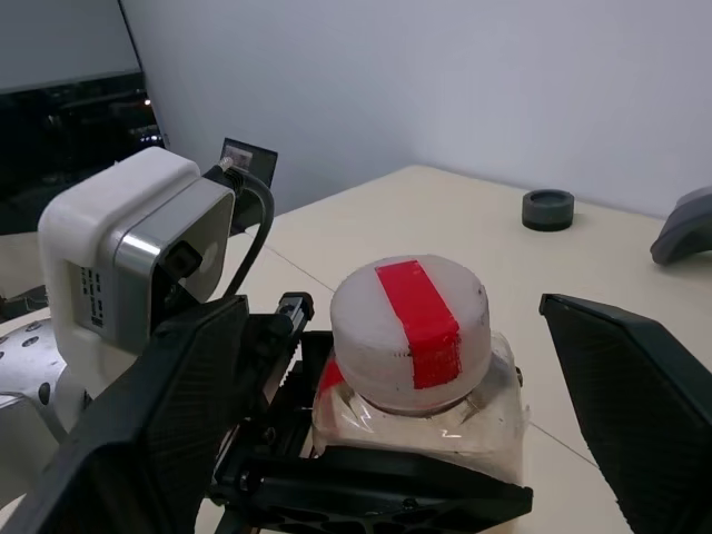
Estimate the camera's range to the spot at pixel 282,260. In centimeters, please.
The camera is 61.5 cm from the spot at pixel 282,260.
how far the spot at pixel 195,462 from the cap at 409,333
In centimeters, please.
About 4.7 cm apart.
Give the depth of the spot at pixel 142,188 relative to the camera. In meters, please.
0.118 m.
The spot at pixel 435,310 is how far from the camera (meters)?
Depth: 0.097 m.
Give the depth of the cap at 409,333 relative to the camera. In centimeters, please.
Looks like 9.3 cm.
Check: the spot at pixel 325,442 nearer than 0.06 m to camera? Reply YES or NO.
NO
